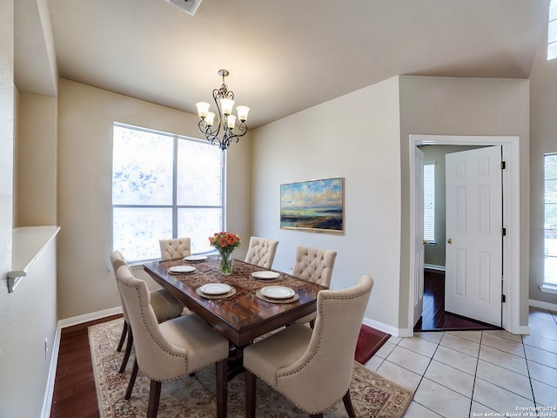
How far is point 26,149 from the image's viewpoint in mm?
2441

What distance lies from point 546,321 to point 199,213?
504 centimetres

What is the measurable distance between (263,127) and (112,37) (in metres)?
2.65

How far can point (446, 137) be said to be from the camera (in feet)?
8.73

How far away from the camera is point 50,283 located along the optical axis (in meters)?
2.14

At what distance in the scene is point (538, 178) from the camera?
11.1 feet

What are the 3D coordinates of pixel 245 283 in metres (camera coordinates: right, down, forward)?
(-0.28, 0.65, 2.07)

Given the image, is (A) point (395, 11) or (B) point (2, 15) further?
(A) point (395, 11)

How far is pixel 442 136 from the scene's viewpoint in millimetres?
2662

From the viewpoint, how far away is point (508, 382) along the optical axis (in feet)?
6.33

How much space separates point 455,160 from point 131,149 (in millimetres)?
4497

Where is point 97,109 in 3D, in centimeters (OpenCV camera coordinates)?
(-233, -128, 305)

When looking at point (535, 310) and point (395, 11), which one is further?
point (535, 310)

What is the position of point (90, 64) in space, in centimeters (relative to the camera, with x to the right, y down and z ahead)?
(-201, -154, 254)

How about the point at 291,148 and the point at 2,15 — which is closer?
the point at 2,15

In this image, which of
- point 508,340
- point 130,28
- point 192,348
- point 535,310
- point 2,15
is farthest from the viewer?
point 535,310

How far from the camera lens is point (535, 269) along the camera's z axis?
344 centimetres

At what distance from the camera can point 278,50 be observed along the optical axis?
2295 millimetres

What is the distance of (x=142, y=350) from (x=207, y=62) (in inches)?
103

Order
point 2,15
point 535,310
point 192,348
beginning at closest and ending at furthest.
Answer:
point 2,15 → point 192,348 → point 535,310

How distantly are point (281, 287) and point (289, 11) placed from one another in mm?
2144

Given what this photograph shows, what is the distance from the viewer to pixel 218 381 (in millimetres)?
1537

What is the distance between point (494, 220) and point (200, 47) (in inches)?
148
